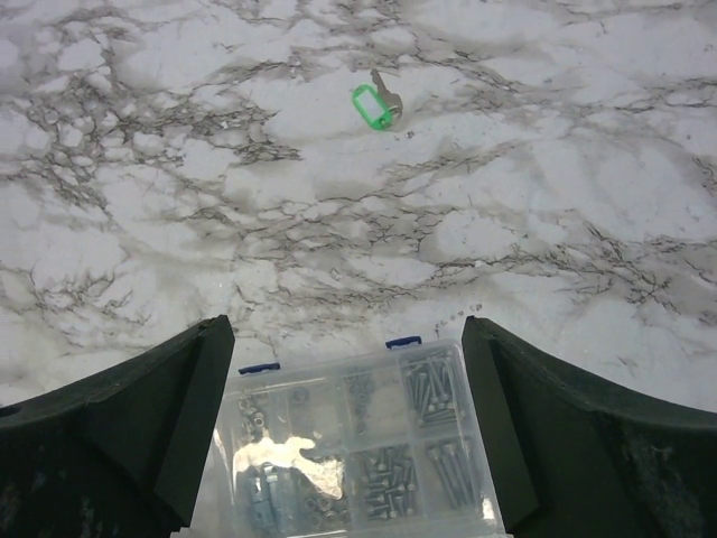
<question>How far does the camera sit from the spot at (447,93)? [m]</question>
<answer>About 0.403 m.</answer>
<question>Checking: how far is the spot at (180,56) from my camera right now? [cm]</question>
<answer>About 45.9 cm.</answer>
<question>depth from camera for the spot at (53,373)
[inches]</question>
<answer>About 16.3 in.</answer>
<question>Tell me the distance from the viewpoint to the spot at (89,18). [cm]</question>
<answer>About 48.9 cm.</answer>
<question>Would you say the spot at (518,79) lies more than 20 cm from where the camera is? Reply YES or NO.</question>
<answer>YES.</answer>
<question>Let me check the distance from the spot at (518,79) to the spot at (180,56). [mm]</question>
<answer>About 343 mm.</answer>
